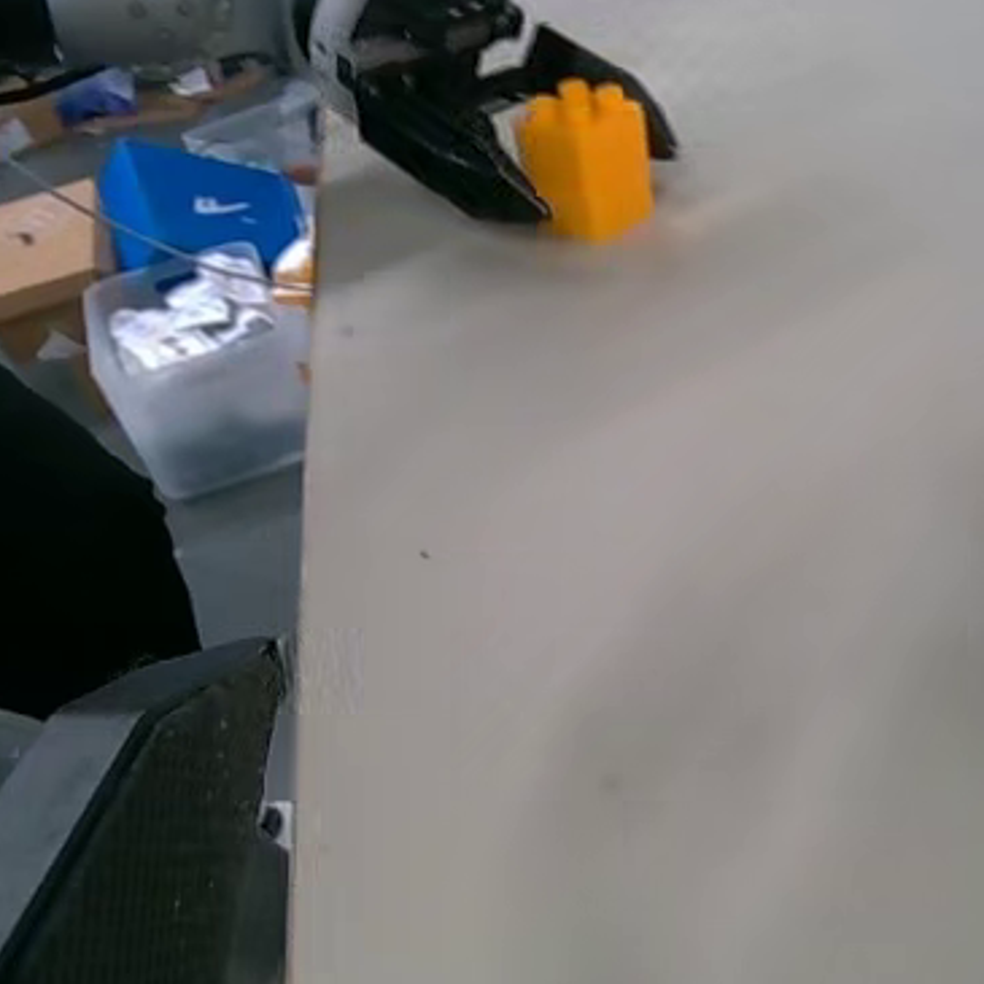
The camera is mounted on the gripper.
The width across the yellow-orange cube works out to 4.1 cm.
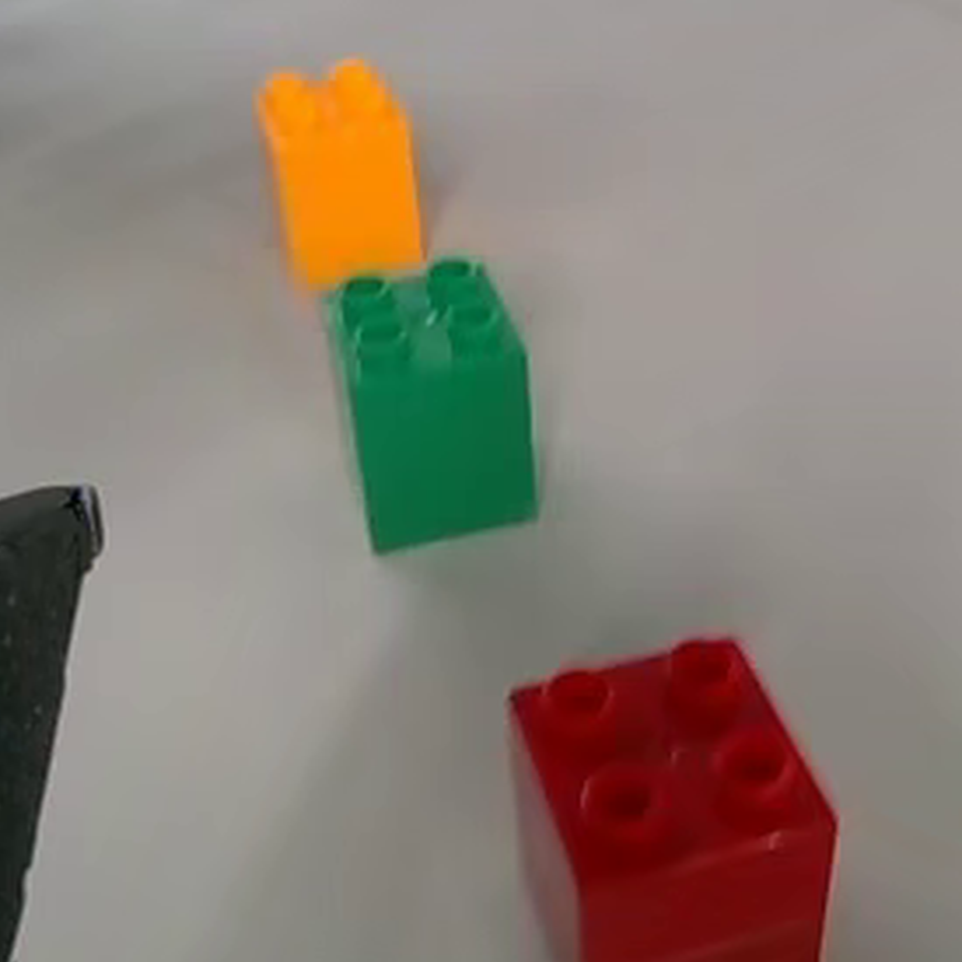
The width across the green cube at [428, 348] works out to 3.0 cm.
